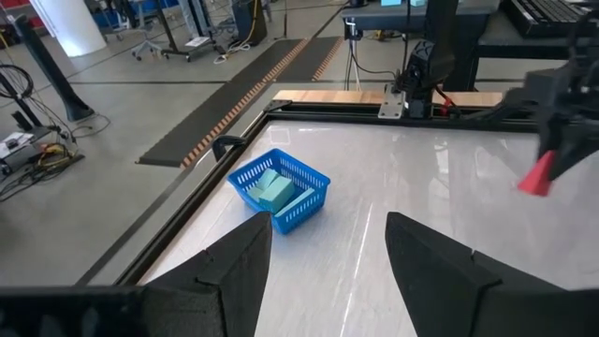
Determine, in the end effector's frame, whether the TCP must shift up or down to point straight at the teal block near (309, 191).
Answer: down
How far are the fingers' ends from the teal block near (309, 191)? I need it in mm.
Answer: 403 mm
